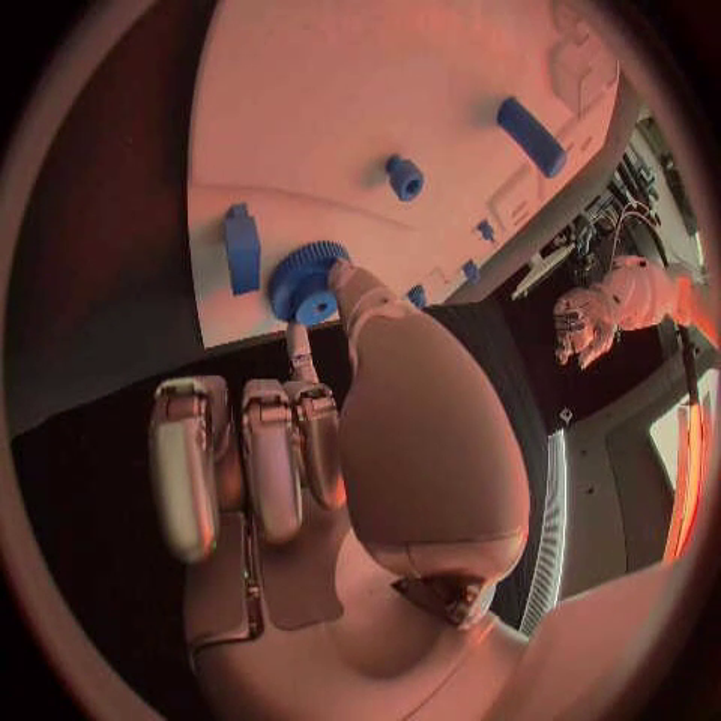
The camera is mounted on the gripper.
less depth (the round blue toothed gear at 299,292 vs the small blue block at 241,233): the small blue block
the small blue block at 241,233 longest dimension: 0.031 m
